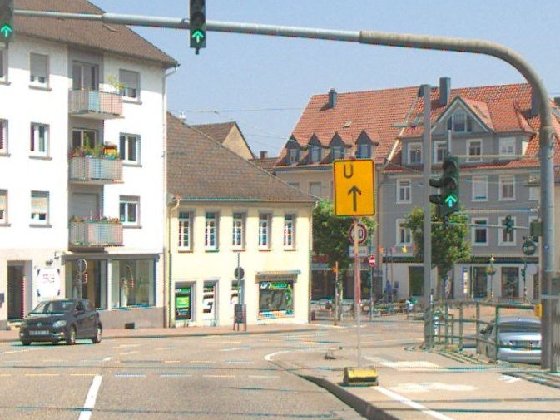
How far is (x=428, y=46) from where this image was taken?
22.2 m

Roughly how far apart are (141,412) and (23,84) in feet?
141

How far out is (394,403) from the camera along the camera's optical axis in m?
15.3

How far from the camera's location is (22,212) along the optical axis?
56707 millimetres

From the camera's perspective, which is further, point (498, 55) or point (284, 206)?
point (284, 206)

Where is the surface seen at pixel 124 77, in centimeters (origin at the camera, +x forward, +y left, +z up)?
(6367, 739, 596)

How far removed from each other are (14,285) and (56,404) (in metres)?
42.5

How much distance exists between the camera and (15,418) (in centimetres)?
1478

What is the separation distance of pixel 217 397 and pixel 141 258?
155 feet

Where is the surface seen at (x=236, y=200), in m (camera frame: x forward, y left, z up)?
(70.11, 2.28, 0.43)

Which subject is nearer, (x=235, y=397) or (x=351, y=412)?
(x=351, y=412)

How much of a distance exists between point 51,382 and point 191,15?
6.12 metres

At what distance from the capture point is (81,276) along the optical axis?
2203 inches

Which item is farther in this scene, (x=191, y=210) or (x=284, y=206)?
(x=284, y=206)

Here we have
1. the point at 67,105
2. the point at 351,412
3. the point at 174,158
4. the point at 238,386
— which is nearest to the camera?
the point at 351,412

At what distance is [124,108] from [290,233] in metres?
15.7

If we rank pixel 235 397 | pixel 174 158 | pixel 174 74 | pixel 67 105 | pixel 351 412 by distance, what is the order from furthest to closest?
pixel 174 158 > pixel 174 74 > pixel 67 105 > pixel 235 397 > pixel 351 412

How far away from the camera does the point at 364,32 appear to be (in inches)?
871

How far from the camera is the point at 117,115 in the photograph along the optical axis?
6134 cm

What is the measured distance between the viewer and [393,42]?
72.7ft

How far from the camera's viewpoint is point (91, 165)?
5918 centimetres

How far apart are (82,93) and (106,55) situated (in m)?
3.62

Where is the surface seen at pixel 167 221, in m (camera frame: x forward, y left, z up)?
(66.27, 5.56, -0.55)
